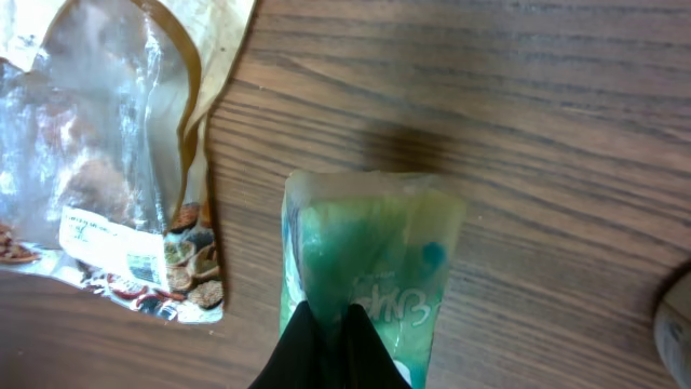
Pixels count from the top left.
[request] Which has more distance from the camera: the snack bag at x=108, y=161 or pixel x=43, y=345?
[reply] pixel x=43, y=345
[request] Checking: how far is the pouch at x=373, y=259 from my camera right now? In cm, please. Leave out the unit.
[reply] 9.3
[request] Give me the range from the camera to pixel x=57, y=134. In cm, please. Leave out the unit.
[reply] 15.0
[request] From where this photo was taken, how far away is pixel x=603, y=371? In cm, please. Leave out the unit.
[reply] 14.9
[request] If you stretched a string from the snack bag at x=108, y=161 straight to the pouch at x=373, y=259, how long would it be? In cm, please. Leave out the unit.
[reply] 12.3
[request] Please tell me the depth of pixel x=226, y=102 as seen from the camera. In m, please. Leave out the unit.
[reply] 0.158
